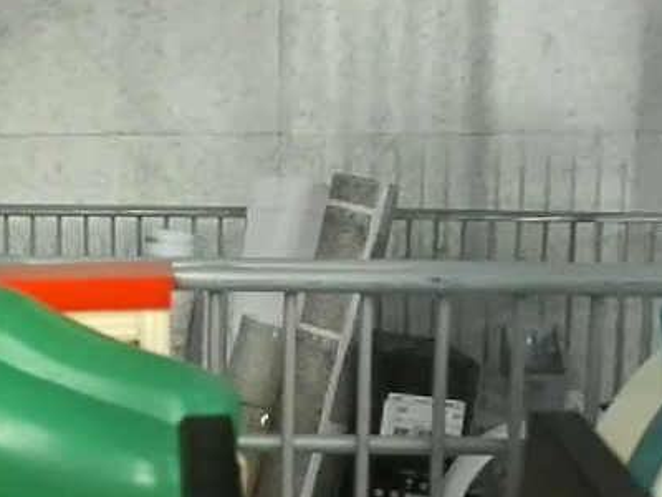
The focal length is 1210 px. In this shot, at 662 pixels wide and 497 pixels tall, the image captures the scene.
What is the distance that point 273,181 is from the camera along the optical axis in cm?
87.9

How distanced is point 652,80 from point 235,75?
0.339 meters

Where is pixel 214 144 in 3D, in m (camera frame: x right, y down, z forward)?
(-0.098, -0.085, 1.011)

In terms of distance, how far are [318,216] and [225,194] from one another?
165mm

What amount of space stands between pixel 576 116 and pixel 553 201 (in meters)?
0.070

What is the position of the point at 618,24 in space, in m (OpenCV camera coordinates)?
(0.227, -0.178, 1.042)

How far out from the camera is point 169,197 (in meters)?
1.008

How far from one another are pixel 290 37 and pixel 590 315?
0.326 metres

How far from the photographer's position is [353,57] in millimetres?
1021

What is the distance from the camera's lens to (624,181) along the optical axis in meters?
1.047

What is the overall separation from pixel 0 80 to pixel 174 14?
15.2 cm

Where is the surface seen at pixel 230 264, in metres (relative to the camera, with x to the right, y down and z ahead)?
(-0.027, 0.004, 0.328)

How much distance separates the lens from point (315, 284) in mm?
320

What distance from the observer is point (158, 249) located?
850 mm

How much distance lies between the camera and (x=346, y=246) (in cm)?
85.2

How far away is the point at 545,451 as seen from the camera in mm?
165

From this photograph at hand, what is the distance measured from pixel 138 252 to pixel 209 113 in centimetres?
16.4

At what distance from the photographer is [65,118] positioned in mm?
996
